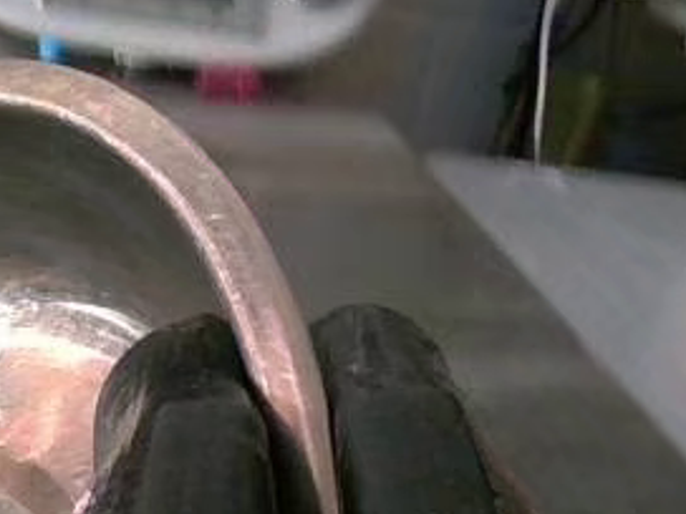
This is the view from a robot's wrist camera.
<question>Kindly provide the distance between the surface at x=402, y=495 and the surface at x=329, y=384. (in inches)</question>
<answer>0.7</answer>
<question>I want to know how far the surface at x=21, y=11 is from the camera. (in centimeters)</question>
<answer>53.9</answer>
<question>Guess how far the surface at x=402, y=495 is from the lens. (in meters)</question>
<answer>0.068</answer>
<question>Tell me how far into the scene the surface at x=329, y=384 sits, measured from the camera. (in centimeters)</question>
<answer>8.3</answer>
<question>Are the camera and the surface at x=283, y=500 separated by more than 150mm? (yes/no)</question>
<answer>No</answer>
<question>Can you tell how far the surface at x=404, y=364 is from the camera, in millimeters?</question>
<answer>85</answer>
